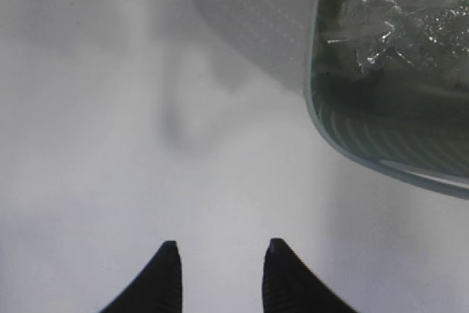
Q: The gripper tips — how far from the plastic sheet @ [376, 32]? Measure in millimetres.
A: 150
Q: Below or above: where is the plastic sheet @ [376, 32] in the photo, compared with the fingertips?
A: above
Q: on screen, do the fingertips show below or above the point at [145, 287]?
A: above
